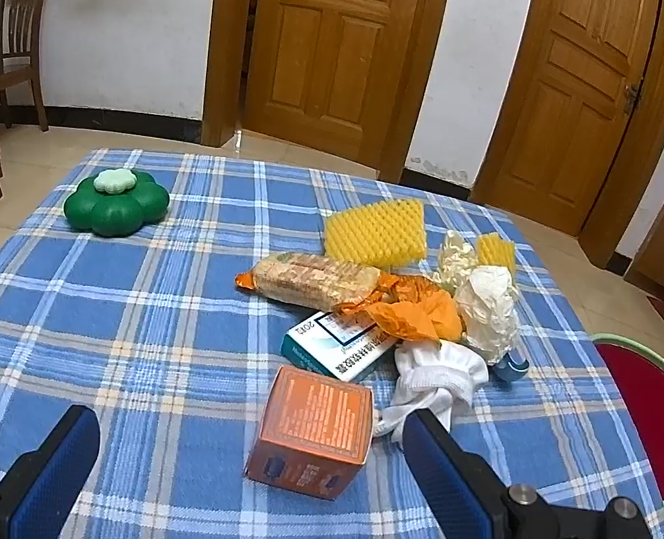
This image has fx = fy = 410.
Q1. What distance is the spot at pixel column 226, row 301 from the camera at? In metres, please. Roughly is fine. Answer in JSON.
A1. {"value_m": 0.3}

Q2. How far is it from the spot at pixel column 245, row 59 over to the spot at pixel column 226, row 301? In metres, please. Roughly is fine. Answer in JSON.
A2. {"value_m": 2.1}

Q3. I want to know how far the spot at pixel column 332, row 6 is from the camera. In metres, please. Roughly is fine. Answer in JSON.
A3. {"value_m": 1.7}

